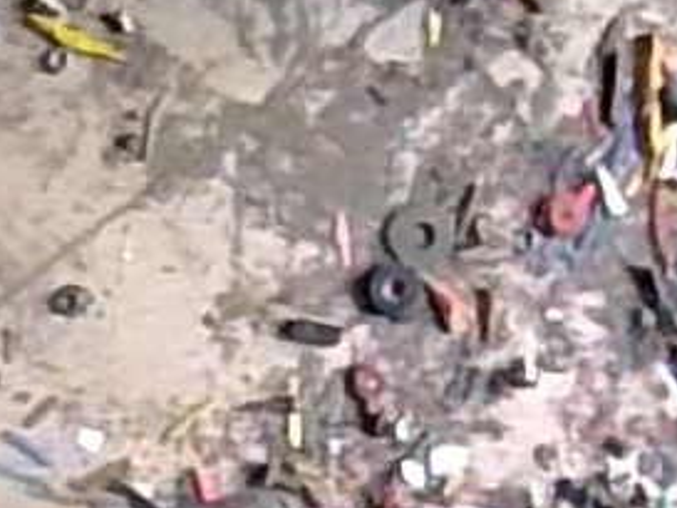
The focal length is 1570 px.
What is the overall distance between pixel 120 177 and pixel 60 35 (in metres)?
0.050

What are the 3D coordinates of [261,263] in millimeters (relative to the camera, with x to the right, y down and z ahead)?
(-25, 3, 506)

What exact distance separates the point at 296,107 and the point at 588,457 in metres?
0.143

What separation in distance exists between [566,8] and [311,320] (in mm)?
127

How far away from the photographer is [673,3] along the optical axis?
0.485 metres

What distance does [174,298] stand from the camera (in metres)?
0.509

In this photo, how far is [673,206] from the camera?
487mm

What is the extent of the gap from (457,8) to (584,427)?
0.137 metres

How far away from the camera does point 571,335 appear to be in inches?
19.47

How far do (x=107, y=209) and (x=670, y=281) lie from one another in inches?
7.10

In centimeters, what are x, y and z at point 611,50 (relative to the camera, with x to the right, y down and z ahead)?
(8.5, -6.3, 48.7)

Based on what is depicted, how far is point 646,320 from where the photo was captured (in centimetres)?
49.0

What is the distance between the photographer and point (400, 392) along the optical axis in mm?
500

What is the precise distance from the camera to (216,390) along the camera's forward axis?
509 mm

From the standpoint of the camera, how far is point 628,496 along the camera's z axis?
0.493 meters

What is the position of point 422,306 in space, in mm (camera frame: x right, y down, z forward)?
(27, 16, 498)

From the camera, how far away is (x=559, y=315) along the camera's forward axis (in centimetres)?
49.4

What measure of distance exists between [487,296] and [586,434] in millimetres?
53
